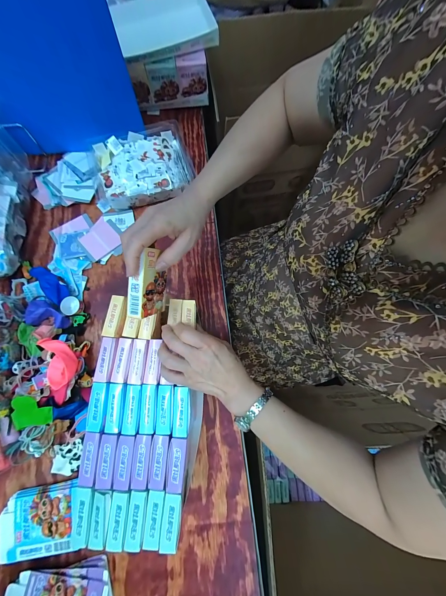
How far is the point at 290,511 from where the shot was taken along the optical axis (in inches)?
28.06

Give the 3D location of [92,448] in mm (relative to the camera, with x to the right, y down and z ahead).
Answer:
(-184, 210, 322)

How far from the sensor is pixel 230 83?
788mm

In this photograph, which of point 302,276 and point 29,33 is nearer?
point 302,276

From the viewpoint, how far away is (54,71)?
1.593 feet

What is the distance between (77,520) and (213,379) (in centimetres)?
24.9

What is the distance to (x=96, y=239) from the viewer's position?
1.631ft

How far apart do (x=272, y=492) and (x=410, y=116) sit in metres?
0.98

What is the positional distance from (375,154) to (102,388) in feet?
1.38

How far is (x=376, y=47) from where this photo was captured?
0.612 feet

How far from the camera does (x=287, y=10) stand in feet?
2.31

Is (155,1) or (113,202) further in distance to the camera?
(155,1)

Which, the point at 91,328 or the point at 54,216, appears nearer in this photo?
the point at 91,328

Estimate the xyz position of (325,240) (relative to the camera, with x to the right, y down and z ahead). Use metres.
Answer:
(0.100, -0.056, 0.231)

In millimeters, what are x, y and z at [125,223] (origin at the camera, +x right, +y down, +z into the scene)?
(-220, -168, 516)

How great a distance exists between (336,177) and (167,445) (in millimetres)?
384

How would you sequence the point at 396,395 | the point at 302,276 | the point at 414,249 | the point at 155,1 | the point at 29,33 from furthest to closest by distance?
the point at 155,1
the point at 29,33
the point at 302,276
the point at 396,395
the point at 414,249

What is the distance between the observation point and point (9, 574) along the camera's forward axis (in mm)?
349

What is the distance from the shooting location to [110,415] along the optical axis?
0.33 metres

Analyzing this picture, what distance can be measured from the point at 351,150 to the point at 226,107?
34.57 inches

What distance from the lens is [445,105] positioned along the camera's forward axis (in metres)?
0.16

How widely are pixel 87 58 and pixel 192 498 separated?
0.86 meters

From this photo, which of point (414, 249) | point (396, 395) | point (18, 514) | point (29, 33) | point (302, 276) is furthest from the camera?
point (29, 33)
